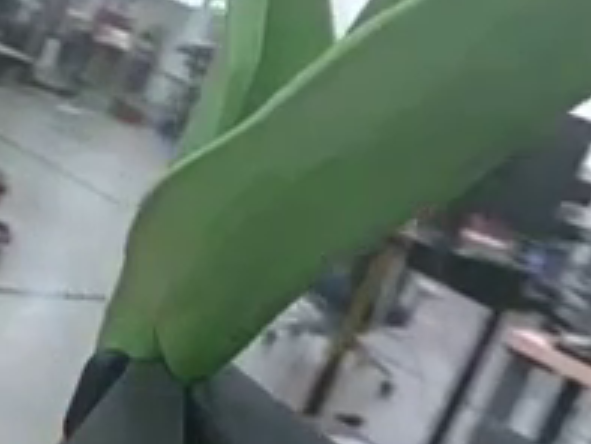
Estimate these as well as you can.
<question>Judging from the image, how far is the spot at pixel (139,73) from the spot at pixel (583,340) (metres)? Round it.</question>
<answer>roughly 2.87 m</answer>
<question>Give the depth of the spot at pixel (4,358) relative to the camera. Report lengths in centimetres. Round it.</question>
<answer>roughly 337 cm</answer>
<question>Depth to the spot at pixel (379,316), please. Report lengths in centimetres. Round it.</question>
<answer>roughly 383 cm</answer>
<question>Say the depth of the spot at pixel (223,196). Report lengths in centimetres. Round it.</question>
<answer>roughly 11 cm</answer>
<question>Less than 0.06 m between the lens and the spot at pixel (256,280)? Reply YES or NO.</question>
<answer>NO</answer>
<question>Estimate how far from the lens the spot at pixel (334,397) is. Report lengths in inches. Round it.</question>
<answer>roughly 156 in</answer>
